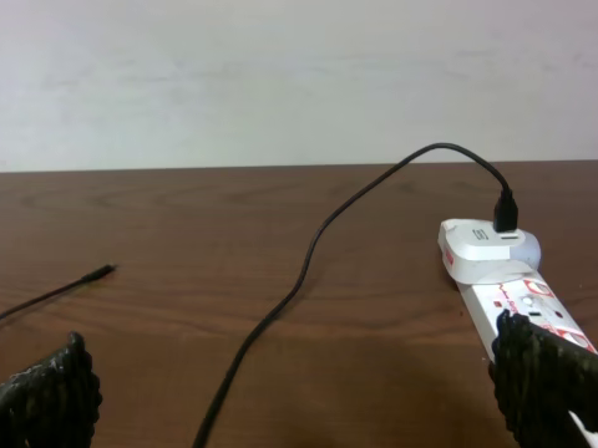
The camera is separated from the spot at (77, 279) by 402 millimeters.
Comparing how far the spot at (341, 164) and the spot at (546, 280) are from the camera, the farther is the spot at (341, 164).
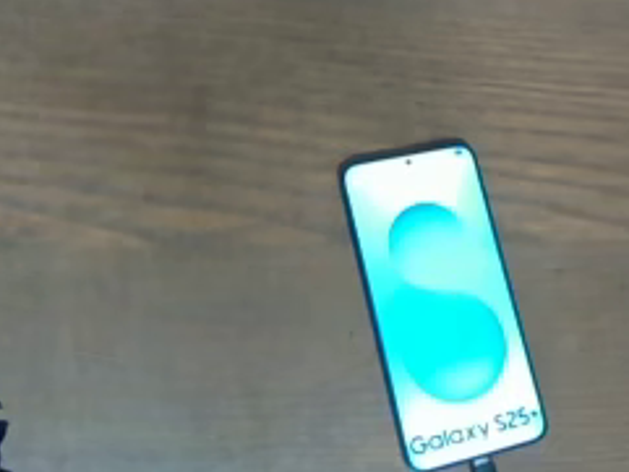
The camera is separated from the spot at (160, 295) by 421 millimeters.
